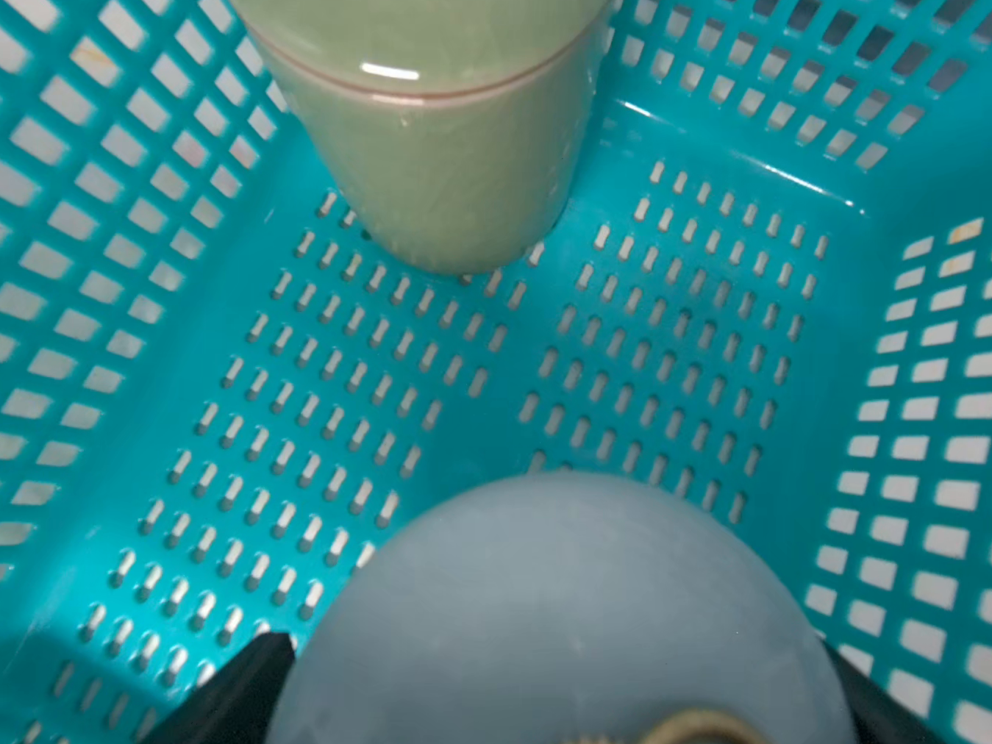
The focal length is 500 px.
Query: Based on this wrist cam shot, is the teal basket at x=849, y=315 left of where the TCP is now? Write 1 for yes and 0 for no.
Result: 0
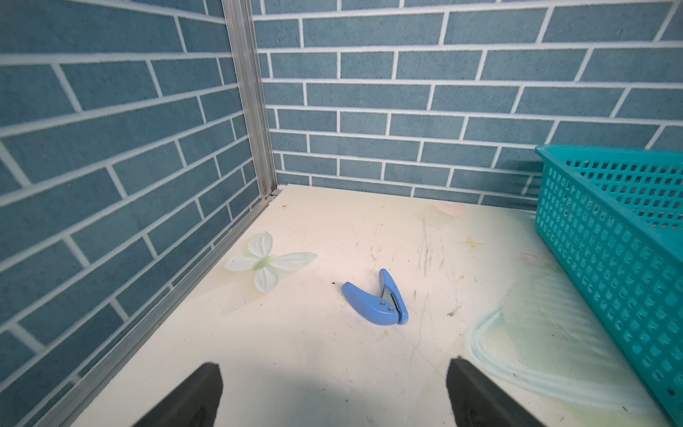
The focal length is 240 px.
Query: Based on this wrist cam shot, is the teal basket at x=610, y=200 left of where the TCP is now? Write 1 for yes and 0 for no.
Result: 0
